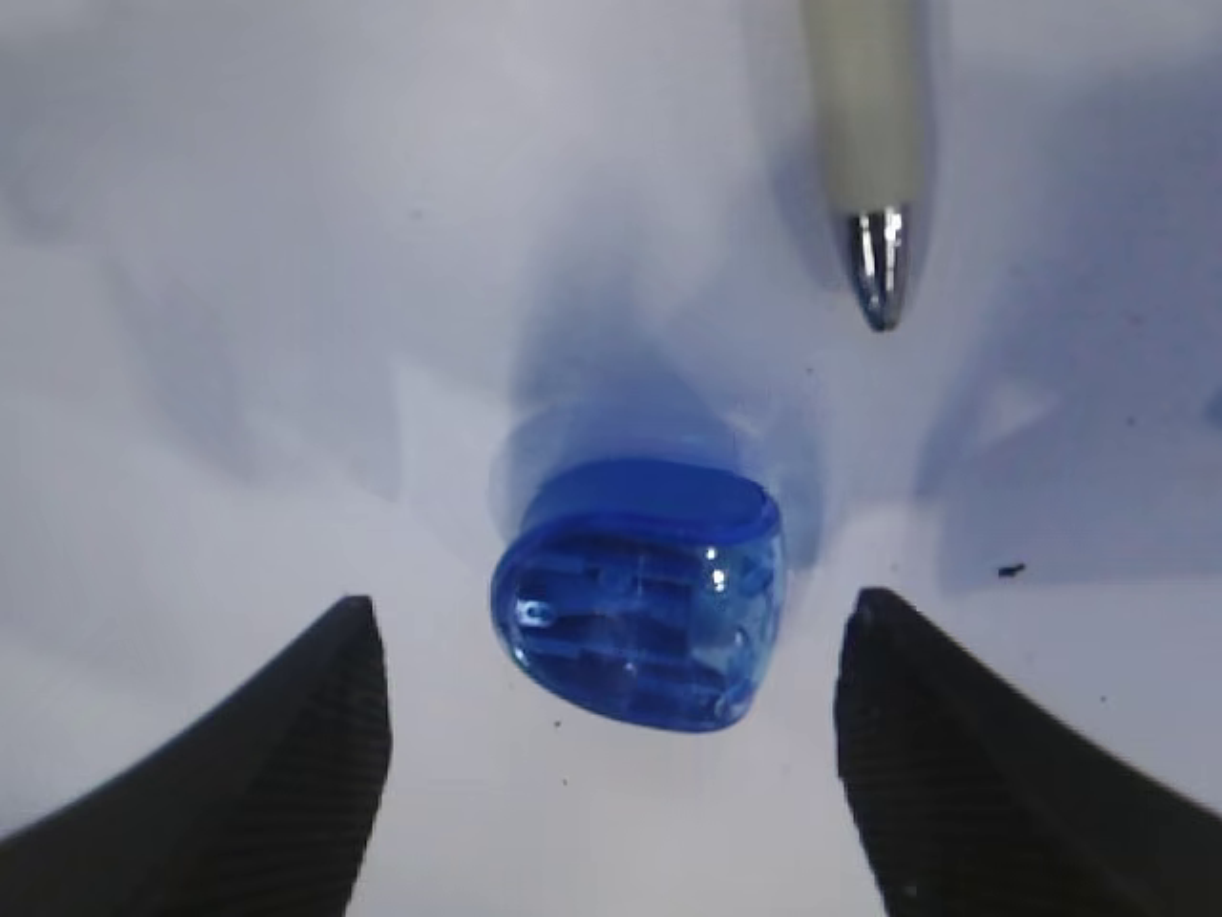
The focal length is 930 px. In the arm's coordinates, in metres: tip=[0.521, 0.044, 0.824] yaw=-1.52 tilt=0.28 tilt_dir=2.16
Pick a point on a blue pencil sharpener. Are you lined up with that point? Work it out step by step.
Blue pencil sharpener: at (640, 602)
Where the gripper would land: (614, 590)
Error right in the image: about 0.003 m
Error up in the image: about -0.002 m
Image right, in the arm's axes = (cos(yaw), sin(yaw)) = (cos(-1.52), sin(-1.52)) = (0.051, -0.999)
Image up, in the arm's axes = (-sin(yaw), cos(yaw)) = (0.999, 0.051)
Move = error right * image right + error up * image up = 0.003 * (0.051, -0.999) + (-0.002) * (0.999, 0.051) = (-0.002, -0.003) m
Target = tip + move = (0.521, 0.044) + (-0.002, -0.003) = (0.519, 0.041) m
Distance to move = sqrt((-0.002)^2 + (-0.003)^2) = 0.004 m
Lined up (within 0.02 m)? 0.004 < 0.02, so yes
